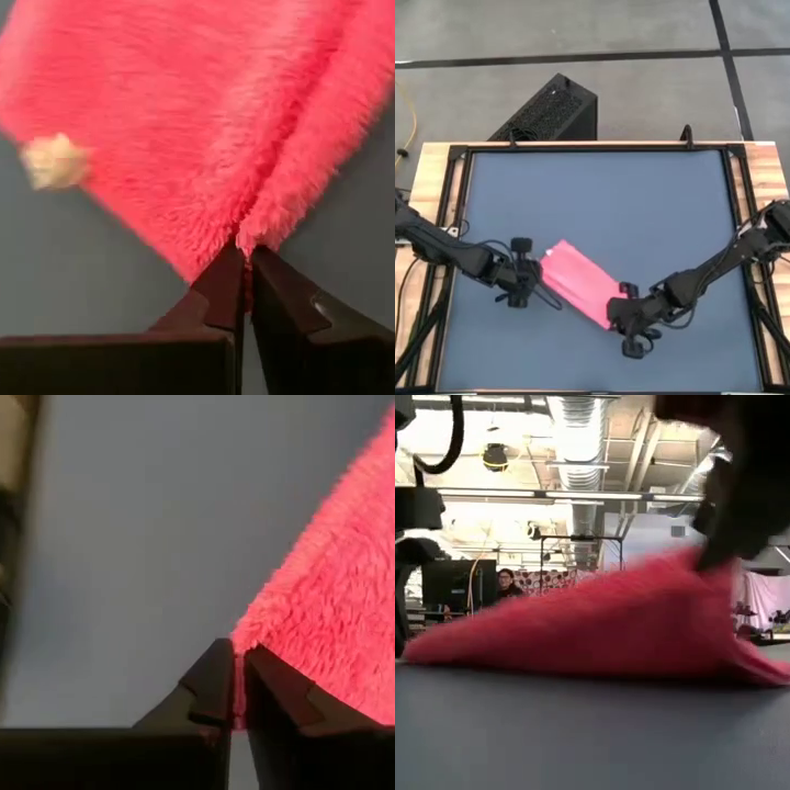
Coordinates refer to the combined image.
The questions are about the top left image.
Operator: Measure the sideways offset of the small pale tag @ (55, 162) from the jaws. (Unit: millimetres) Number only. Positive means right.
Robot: -67
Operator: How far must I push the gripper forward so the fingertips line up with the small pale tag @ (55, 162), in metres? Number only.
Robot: 0.029
